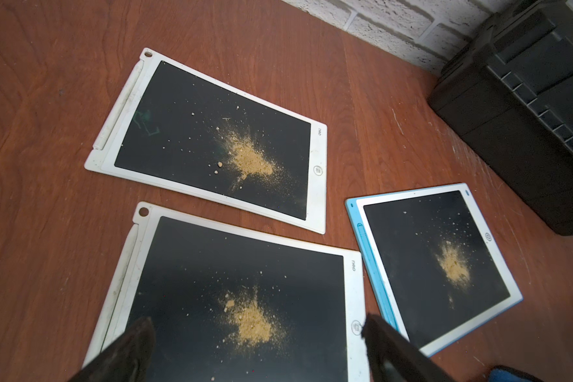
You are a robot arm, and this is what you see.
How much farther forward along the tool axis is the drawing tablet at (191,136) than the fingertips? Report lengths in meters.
0.182m
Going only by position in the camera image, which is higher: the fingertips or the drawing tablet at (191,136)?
the drawing tablet at (191,136)
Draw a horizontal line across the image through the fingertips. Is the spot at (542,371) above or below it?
below
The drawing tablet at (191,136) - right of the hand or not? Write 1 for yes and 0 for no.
0
